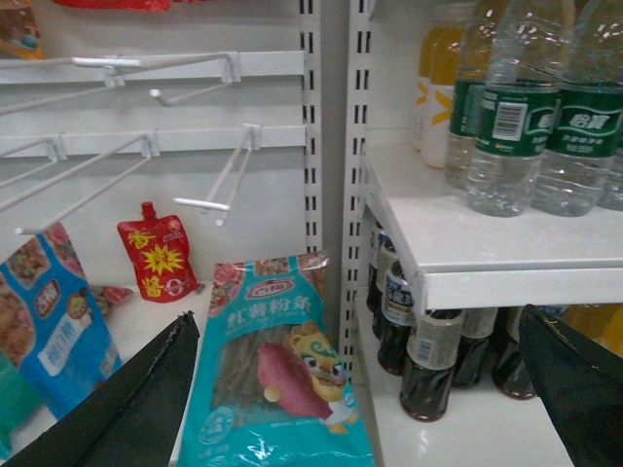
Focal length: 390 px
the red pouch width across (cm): 9.5
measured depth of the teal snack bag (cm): 45.3
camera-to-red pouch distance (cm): 62.0
